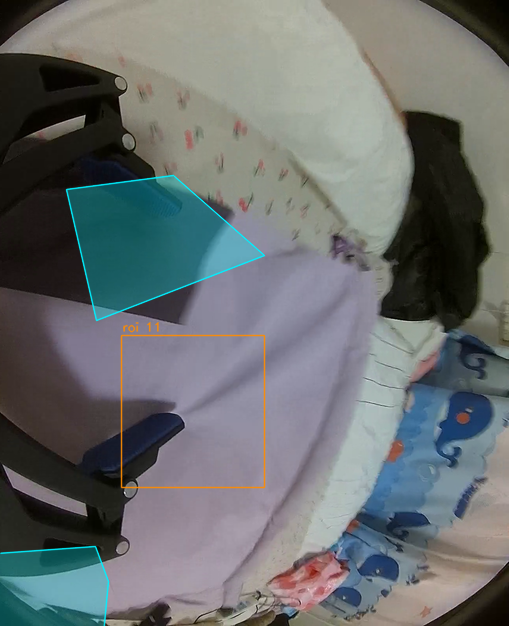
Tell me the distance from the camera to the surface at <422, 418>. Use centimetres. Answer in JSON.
{"value_cm": 63.8}
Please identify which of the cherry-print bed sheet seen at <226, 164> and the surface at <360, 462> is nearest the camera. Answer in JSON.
{"value": "cherry-print bed sheet seen at <226, 164>"}
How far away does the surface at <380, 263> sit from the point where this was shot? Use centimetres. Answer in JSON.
{"value_cm": 40.9}
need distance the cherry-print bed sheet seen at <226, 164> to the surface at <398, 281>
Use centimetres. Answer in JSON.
{"value_cm": 44.5}
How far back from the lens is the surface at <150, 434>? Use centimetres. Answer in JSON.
{"value_cm": 9.3}
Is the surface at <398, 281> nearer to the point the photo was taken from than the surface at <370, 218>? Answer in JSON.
{"value": false}
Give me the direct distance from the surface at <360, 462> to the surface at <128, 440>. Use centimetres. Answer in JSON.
{"value_cm": 69.2}
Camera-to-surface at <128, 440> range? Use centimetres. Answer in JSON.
{"value_cm": 8.4}
